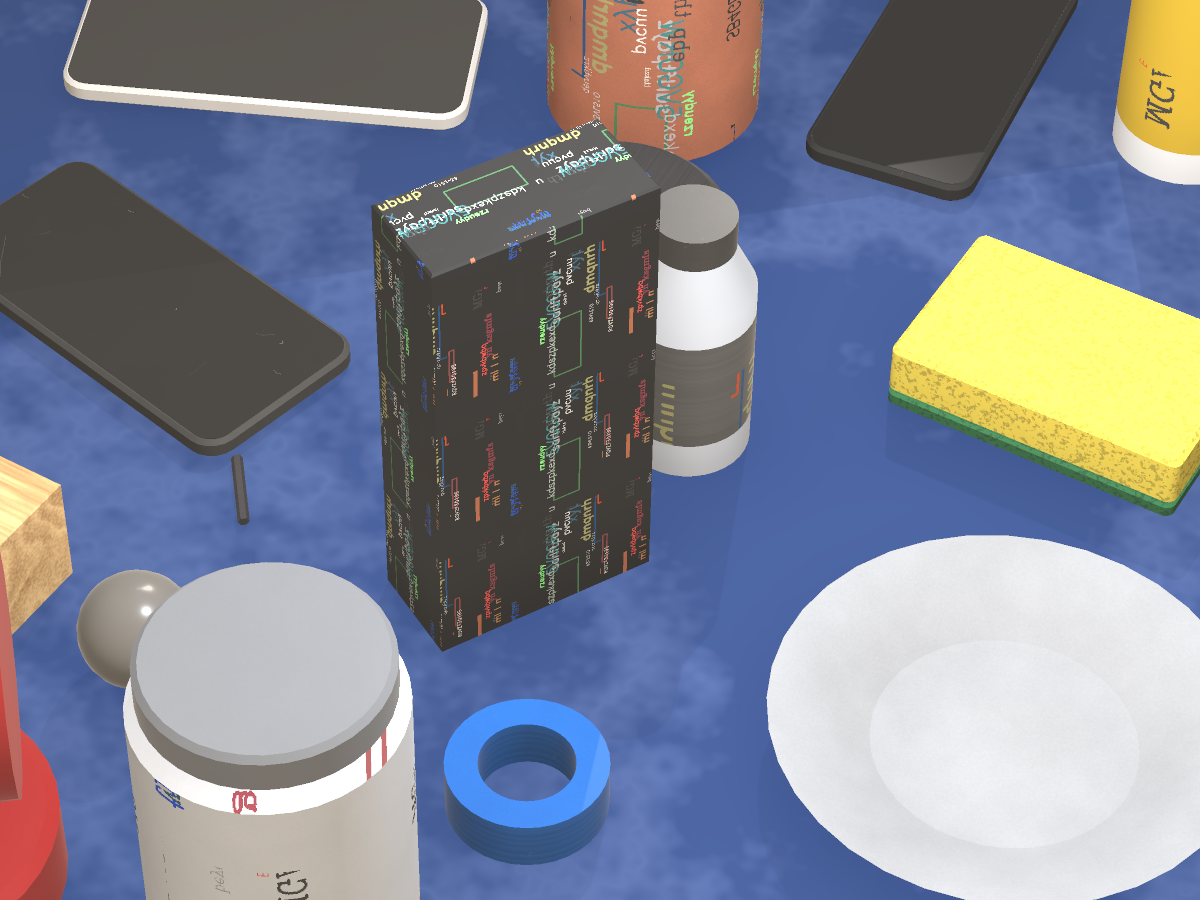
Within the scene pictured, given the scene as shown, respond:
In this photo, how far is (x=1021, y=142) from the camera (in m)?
1.420

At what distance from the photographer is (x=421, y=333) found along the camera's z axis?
1133 mm

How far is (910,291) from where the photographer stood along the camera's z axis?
4.460ft

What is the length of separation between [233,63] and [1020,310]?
0.335m

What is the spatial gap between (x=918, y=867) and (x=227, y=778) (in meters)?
0.242

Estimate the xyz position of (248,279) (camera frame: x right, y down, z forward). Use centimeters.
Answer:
(-13.0, -6.3, 134.8)

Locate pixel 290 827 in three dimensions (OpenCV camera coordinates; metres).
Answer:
(-0.088, 0.107, 1.038)

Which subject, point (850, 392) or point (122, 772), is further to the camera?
point (850, 392)

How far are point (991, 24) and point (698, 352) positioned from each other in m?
0.279

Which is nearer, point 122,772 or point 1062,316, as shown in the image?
point 122,772

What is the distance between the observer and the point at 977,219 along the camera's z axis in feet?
4.554

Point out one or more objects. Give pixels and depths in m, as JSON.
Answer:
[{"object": "sponge", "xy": [1059, 373], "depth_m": 1.291}]

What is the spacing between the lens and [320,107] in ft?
4.653

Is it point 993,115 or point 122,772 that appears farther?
point 993,115

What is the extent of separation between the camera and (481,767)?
1186 mm

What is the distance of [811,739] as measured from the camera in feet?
3.902

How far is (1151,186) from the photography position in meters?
1.402

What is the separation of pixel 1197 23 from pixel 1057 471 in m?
0.184
